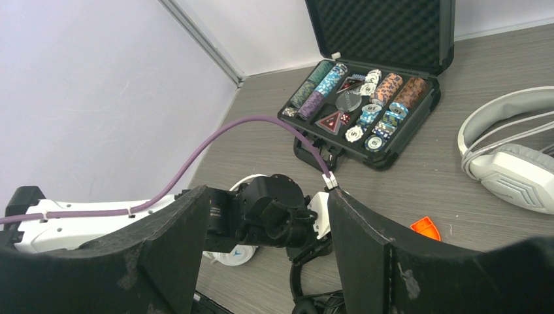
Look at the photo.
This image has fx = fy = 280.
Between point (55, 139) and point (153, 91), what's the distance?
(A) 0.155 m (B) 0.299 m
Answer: B
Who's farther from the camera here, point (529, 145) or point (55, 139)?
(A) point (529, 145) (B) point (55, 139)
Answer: B
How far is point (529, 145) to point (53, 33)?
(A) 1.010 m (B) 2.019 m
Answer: A
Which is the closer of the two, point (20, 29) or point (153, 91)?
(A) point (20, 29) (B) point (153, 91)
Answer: A
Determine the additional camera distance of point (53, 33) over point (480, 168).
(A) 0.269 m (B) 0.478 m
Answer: A
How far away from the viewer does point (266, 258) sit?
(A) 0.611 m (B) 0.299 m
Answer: A
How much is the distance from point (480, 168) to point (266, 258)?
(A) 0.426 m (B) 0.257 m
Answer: A
